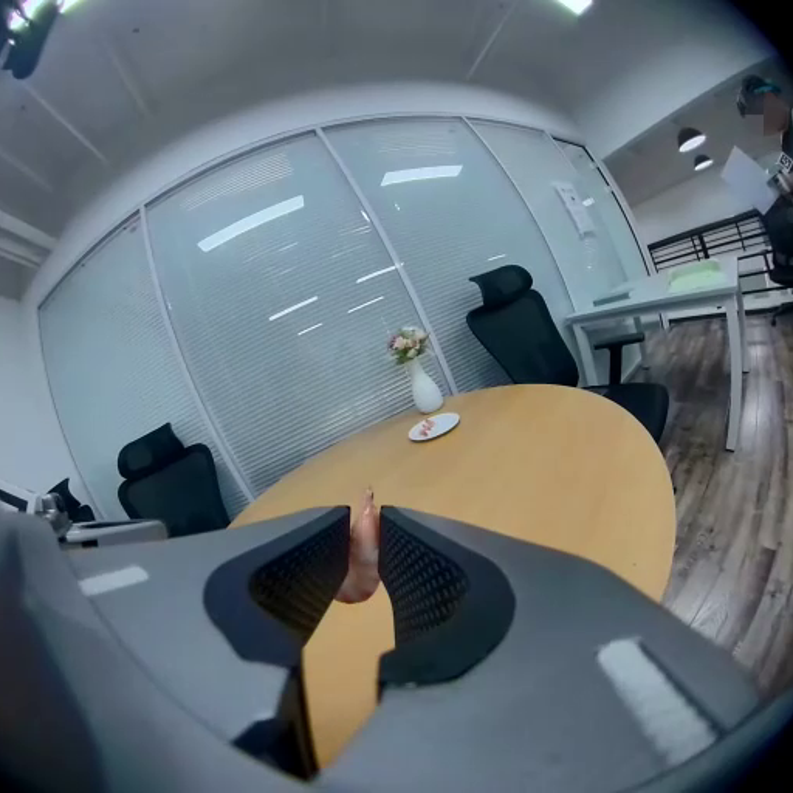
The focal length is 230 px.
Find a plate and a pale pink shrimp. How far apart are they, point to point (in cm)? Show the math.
Plate: at (435, 428), depth ≈ 62.9 cm
Pale pink shrimp: at (363, 545), depth ≈ 9.9 cm
Offset in the image plane ≈ 20.0 cm
Depth offset = 62.9 - 9.9 = 53.0 cm
Distance = √(offset in the image plane² + depth offset²) = √(20.0² + 53.0²) = 56.6 cm
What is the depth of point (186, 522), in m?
0.79
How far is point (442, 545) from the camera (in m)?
0.06
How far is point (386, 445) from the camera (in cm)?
70.0
